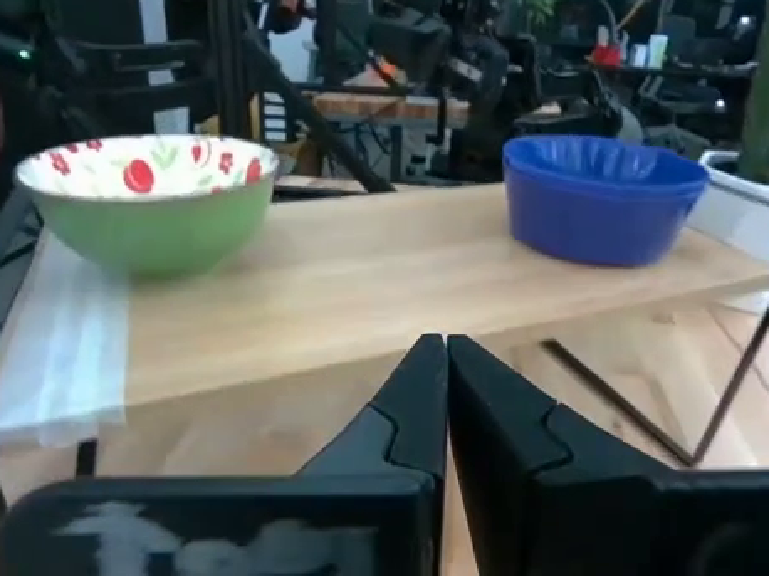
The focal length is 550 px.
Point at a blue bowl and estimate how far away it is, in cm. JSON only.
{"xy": [605, 192], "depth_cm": 28.5}
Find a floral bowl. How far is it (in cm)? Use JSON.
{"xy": [148, 198], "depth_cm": 22.0}
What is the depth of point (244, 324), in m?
0.24
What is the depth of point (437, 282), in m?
0.28
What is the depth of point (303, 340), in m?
0.23
